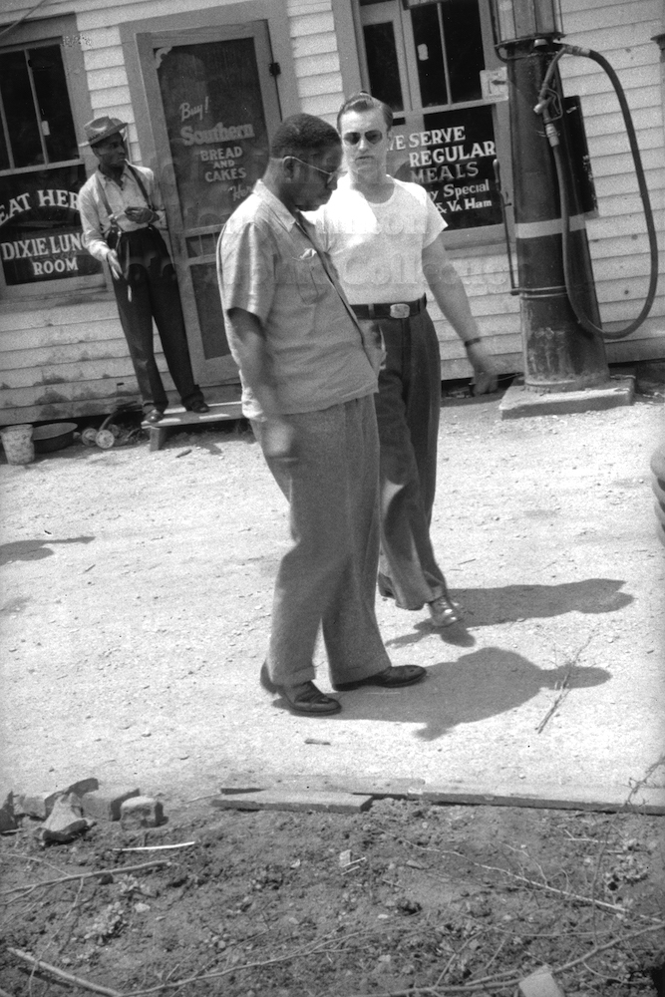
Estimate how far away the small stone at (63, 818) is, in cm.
375.8
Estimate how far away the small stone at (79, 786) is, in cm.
396.7
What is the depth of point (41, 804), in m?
3.96
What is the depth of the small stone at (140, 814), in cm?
375.6
